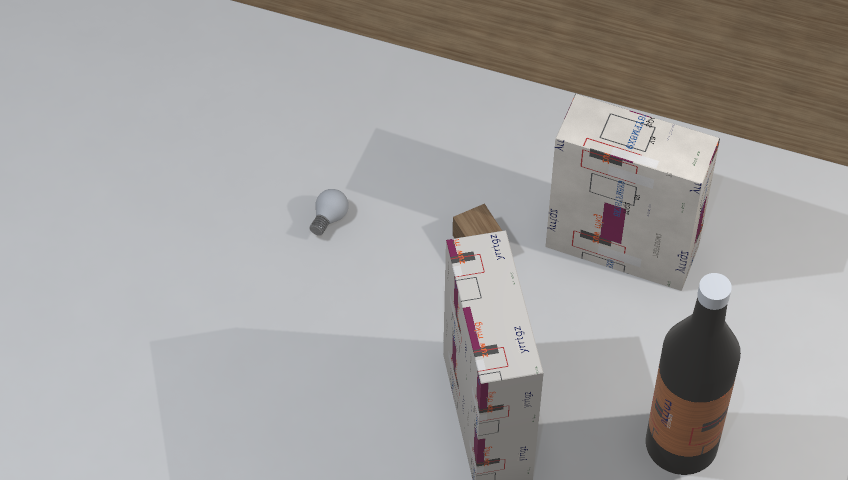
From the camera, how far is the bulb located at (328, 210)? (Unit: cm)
It's about 238 cm away.
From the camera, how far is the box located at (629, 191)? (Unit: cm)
It's about 225 cm away.
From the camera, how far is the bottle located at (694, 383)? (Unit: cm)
It's about 208 cm away.
